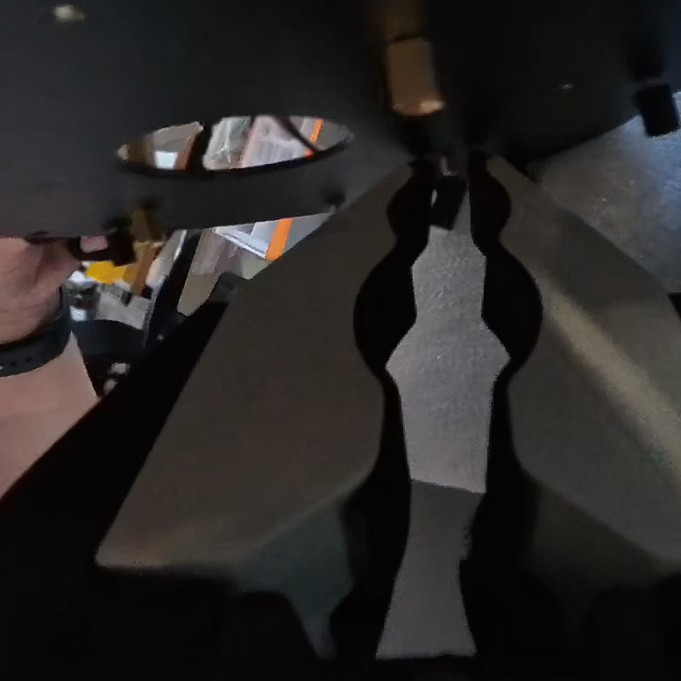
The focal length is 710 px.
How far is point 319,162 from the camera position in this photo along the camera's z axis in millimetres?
140

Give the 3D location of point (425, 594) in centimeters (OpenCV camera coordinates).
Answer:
(2.1, 5.6, 17.2)

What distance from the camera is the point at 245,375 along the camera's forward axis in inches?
3.48

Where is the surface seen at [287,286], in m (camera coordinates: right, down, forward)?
(-0.007, -0.008, 0.101)

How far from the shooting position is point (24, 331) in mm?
394

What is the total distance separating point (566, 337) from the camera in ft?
0.283

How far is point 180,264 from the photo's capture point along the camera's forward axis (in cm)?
249.5

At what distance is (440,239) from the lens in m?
0.195

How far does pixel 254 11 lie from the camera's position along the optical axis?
7.2 centimetres

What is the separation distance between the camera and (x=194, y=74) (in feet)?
0.287

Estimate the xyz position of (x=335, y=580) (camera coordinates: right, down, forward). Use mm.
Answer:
(0, 23, 78)

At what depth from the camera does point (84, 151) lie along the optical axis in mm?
112
